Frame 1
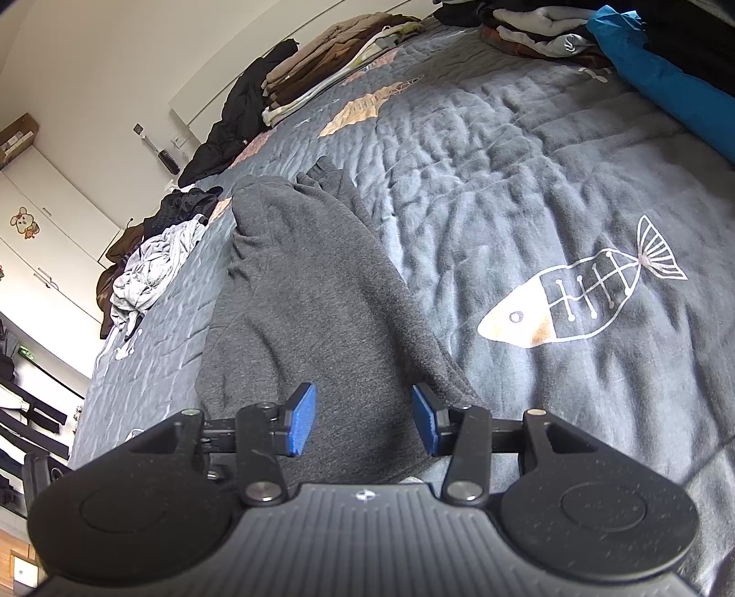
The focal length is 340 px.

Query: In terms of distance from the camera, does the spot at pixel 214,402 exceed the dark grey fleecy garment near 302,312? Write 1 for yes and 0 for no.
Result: 0
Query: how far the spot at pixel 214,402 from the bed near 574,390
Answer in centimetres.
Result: Measured point to point, the spot at pixel 214,402 and the bed near 574,390 are 24.3 cm apart.
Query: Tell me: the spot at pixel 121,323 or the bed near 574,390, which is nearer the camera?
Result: Between the spot at pixel 121,323 and the bed near 574,390, the one more in the foreground is the bed near 574,390.
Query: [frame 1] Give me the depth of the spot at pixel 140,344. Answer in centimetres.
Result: The depth of the spot at pixel 140,344 is 60.0 cm.
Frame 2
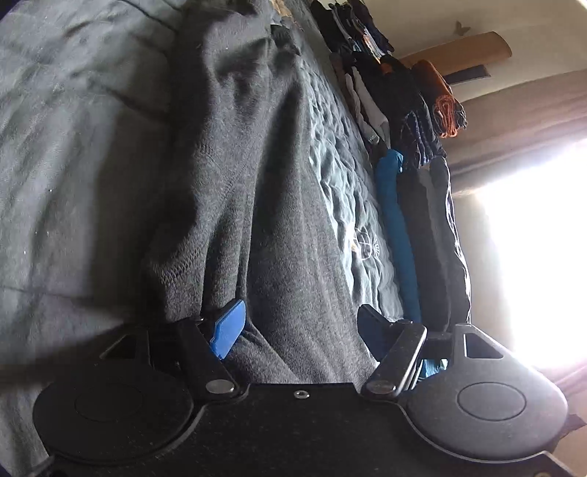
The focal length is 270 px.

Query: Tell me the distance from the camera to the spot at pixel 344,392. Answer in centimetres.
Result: The distance between the lens and the spot at pixel 344,392 is 6.1 cm.
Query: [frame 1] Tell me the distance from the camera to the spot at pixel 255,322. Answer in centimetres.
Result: The camera depth at the spot at pixel 255,322 is 30.7 cm.
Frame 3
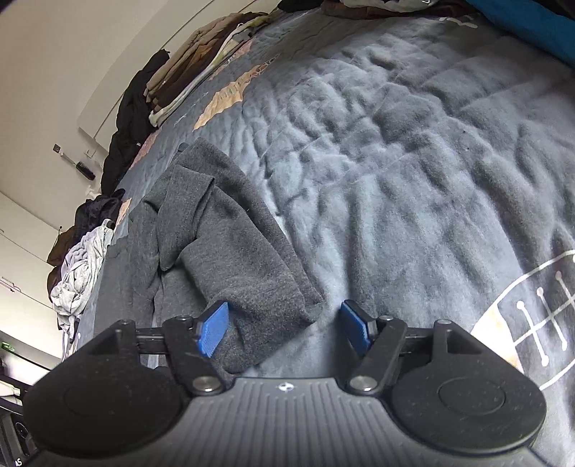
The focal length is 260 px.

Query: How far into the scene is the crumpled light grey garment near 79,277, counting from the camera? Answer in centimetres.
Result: Measured from the camera, the crumpled light grey garment near 79,277 is 56.5 cm away.
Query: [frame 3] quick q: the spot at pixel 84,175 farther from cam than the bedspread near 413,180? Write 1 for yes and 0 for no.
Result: 1
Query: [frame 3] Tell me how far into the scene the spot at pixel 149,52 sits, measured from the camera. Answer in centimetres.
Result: The spot at pixel 149,52 has a depth from the camera of 109.8 cm.
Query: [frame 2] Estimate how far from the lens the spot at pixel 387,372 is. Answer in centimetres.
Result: By my estimate, the spot at pixel 387,372 is 6.6 cm from the camera.
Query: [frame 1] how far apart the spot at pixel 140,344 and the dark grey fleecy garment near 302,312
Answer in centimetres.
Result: Measured point to point, the spot at pixel 140,344 and the dark grey fleecy garment near 302,312 are 53.6 cm apart.
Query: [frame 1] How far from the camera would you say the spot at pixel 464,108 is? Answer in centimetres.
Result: The distance from the camera to the spot at pixel 464,108 comes out to 37.5 cm.
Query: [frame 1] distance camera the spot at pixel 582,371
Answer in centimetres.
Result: The camera is separated from the spot at pixel 582,371 by 14.4 cm.
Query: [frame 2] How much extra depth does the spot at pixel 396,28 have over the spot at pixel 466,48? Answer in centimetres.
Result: The spot at pixel 396,28 sits deeper in the scene than the spot at pixel 466,48, by 27.3 cm.
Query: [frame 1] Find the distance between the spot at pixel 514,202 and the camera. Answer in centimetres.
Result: The depth of the spot at pixel 514,202 is 23.7 cm.
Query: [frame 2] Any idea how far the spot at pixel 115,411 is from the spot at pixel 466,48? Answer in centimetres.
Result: Straight-line distance, the spot at pixel 115,411 to the spot at pixel 466,48: 227.6 cm.
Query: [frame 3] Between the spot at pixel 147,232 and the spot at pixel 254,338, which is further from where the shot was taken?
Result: Depth comparison of the spot at pixel 254,338 and the spot at pixel 147,232: the farther is the spot at pixel 147,232.
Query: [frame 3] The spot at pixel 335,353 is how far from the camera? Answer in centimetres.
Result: Looking through the camera, the spot at pixel 335,353 is about 13.4 cm away.
